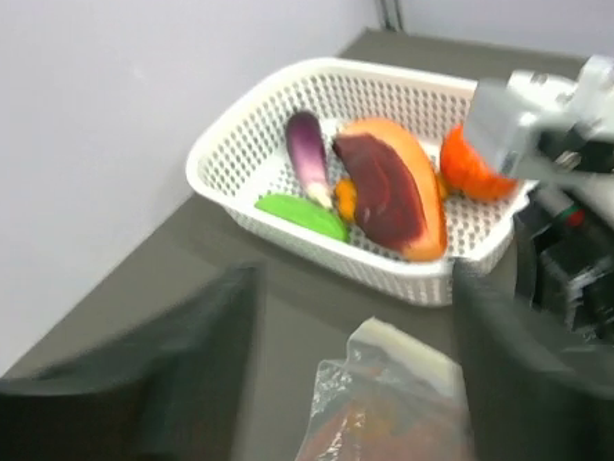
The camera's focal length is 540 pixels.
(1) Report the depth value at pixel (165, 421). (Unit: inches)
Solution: About 3.2 inches
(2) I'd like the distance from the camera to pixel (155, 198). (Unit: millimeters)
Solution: About 655 millimeters
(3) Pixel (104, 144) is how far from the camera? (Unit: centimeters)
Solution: About 58.3 centimeters
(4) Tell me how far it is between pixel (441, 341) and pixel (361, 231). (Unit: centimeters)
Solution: About 13.7 centimeters
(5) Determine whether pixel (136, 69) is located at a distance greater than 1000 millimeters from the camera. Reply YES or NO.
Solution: NO
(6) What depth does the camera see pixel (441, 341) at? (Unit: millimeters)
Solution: About 459 millimeters
